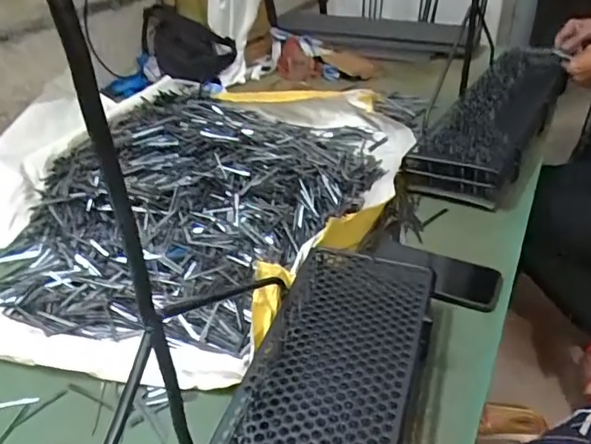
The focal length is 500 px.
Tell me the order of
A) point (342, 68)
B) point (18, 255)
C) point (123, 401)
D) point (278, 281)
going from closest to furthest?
point (123, 401) → point (278, 281) → point (18, 255) → point (342, 68)

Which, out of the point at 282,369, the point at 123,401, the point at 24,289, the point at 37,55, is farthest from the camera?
the point at 37,55

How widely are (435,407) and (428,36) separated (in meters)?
1.216

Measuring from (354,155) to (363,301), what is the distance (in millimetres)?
462

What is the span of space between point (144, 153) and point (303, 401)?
545mm

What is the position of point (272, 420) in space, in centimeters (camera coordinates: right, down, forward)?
(-2.0, 16.7, 42.3)

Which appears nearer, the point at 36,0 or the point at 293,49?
the point at 36,0

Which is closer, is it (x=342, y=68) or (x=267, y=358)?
(x=267, y=358)

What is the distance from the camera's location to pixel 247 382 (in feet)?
1.495

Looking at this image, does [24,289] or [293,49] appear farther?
[293,49]

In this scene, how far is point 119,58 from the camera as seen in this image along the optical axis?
4.547ft

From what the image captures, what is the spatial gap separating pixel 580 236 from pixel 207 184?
2.193 ft

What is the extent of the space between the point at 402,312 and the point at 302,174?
0.347 metres

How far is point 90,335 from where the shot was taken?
0.599m

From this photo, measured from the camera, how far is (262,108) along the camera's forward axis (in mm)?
1096

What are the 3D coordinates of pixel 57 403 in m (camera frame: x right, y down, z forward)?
(-0.256, 0.195, 0.529)

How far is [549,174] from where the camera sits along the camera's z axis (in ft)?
3.137

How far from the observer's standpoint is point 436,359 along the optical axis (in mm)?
553

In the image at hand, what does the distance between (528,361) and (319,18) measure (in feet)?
4.060

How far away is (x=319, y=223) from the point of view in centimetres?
72.4

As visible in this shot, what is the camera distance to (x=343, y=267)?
593mm

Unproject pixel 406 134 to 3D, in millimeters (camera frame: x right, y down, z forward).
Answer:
(215, -170, 992)

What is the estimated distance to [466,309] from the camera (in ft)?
2.011
